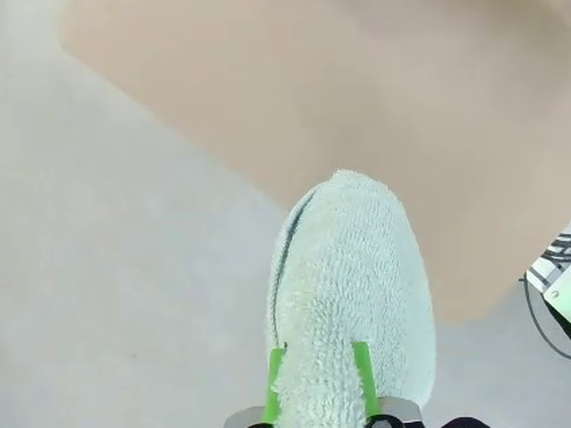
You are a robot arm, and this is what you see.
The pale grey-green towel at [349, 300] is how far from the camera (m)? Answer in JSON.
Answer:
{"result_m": 0.159}
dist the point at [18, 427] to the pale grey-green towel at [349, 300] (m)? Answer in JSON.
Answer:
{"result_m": 2.766}
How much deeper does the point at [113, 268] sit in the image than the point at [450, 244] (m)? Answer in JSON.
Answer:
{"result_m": 1.177}
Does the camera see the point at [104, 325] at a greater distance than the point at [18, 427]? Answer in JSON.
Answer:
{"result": false}
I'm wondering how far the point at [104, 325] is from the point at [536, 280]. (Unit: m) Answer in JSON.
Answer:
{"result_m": 1.598}
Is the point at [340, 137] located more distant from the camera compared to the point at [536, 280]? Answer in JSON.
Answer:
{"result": false}
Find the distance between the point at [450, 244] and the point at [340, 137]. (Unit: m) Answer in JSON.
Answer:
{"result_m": 0.157}
